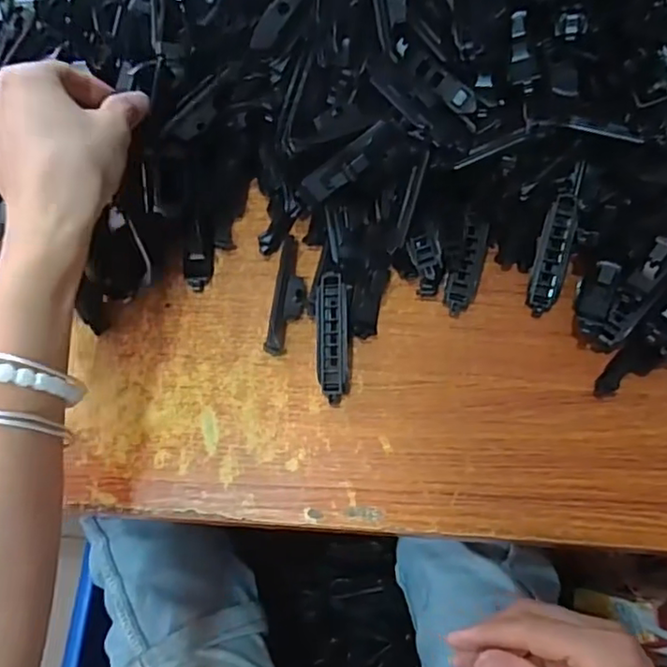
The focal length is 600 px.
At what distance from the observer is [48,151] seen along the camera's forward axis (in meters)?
0.277

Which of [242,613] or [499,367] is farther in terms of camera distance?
[242,613]

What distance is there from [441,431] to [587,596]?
1.931 feet

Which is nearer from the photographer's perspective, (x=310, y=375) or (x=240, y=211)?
(x=310, y=375)

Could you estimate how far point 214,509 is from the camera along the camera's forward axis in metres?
0.344

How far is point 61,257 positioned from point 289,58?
19.0cm

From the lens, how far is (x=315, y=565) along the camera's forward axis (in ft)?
2.298

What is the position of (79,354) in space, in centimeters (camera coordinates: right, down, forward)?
(-16.1, 1.3, 37.9)

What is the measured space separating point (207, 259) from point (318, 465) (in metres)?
0.159

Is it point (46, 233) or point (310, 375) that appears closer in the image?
point (46, 233)

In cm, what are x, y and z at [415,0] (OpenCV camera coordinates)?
(4.9, -20.1, 36.2)

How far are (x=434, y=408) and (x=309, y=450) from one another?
0.081 meters

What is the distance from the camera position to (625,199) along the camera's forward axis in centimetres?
37.0

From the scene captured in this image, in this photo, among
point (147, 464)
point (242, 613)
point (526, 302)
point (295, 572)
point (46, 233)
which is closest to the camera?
point (46, 233)

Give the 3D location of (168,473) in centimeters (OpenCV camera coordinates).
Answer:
(-9.7, 8.3, 35.2)

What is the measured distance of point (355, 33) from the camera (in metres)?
0.355

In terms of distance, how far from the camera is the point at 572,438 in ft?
1.180

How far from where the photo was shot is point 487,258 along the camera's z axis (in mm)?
405

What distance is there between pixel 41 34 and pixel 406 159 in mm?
234

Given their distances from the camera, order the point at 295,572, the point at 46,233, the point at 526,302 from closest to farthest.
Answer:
the point at 46,233
the point at 526,302
the point at 295,572

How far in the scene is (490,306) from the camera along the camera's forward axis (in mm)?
393

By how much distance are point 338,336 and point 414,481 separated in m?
0.097

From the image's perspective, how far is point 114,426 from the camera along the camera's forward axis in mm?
363
